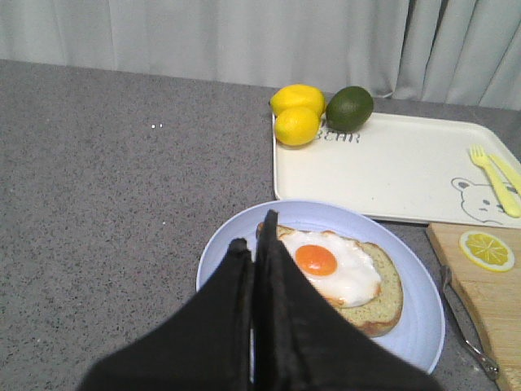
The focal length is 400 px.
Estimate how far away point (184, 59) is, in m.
0.729
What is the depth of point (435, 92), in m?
0.777
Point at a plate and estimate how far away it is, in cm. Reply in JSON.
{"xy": [417, 337], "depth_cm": 35.8}
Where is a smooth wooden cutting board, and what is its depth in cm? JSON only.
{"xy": [489, 293], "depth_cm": 40.2}
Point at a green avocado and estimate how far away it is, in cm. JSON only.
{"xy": [348, 110], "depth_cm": 61.4}
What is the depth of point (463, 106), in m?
0.791
